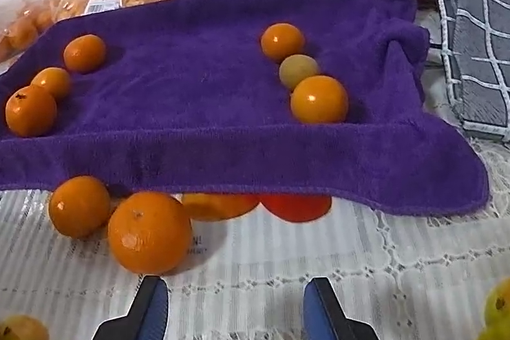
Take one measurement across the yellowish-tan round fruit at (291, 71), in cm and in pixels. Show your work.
True size ~ 2.7 cm
Edge pixels: (280, 79), (313, 58)
Apparent size = sqrt((313 - 280)**2 + (79 - 58)**2) = 39 px
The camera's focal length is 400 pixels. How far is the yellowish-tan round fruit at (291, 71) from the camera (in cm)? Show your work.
Distance = focal length * true size / apparent size = 400 * 2.7 / 39 = 27.7 cm
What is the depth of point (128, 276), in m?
0.19
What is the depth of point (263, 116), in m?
0.26
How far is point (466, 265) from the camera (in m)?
0.17
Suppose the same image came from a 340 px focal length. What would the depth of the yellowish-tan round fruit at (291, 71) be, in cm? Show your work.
Distance = focal length * true size / apparent size = 340 * 2.7 / 39 = 23.5 cm
